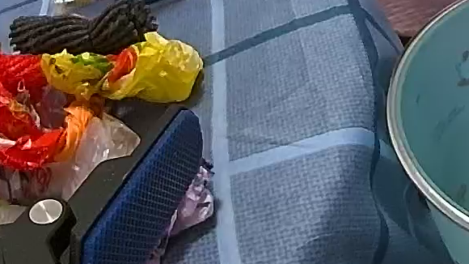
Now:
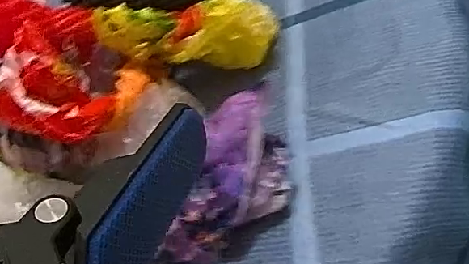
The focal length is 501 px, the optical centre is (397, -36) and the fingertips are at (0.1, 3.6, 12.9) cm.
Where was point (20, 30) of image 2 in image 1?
out of view
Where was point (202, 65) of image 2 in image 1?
[137, 101]
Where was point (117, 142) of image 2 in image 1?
[68, 170]
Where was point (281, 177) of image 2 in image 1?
[205, 191]
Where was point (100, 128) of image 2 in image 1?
[52, 158]
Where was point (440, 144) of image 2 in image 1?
[342, 158]
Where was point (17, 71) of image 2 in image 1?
out of view
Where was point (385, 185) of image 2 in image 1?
[294, 195]
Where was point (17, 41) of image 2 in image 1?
out of view
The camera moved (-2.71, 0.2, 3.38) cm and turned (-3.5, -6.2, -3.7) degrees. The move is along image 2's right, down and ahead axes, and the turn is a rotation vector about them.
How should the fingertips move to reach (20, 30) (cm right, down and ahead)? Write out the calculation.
In image 1: out of view, so can't triangulate
Depth ≈ 19.6 cm
Right of the camera ≈ -18.8 cm
Down from the camera ≈ 3.3 cm
From the fingertips = (right, down, depth) − fingertips = (-18.8, 3.3, 19.6) − (0.1, 3.6, 12.9) = (-18.9, -0.3, 6.7) cm
Between the fingers? no
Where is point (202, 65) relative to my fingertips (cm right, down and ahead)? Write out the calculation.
In image 1: (137, 101)
Lens distortion: too large to triangulate
Depth ≈ 29.0 cm
Right of the camera ≈ -12.1 cm
Down from the camera ≈ 6.2 cm
From the fingertips = (right, down, depth) − fingertips = (-12.1, 6.2, 29.0) − (0.1, 3.6, 12.9) = (-12.2, 2.6, 16.1) cm
Between the fingers? no
